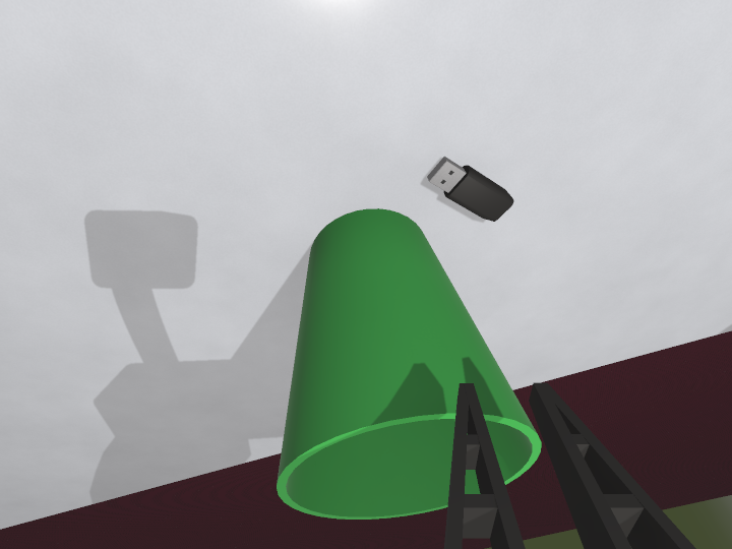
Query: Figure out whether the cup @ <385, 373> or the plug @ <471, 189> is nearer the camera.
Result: It's the cup.
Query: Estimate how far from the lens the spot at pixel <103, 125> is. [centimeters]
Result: Roughly 15.7 cm.
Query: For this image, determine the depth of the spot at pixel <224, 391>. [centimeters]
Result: That's 29.4 cm.
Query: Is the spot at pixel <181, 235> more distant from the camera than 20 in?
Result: nope
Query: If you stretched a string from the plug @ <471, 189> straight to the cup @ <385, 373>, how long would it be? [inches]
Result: Roughly 4.0 in in a straight line.
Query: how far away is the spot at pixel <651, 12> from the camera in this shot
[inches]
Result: About 6.0 in from the camera.
